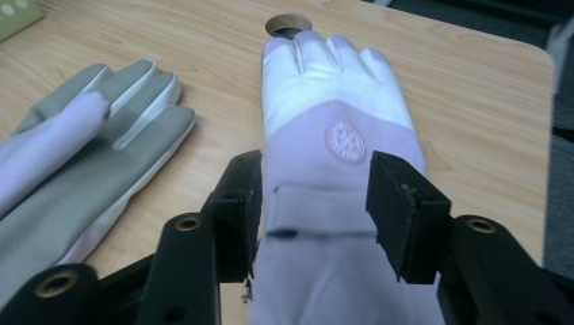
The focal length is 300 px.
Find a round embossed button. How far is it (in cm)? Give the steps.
Location: (343, 138)
Edges: (328, 125), (360, 157)
Apparent size = √((360 - 328)² + (157 - 125)²) = 45 px
Real size ≈ 2.8 cm
Distance from the camera = focal length × real size / apparent size = 300 × 2.8 / 45 = 18.7 cm
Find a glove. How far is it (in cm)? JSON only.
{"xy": [336, 111], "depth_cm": 19.3}
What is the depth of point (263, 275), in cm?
15.0
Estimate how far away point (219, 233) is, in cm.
7.5
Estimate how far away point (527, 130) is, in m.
0.232
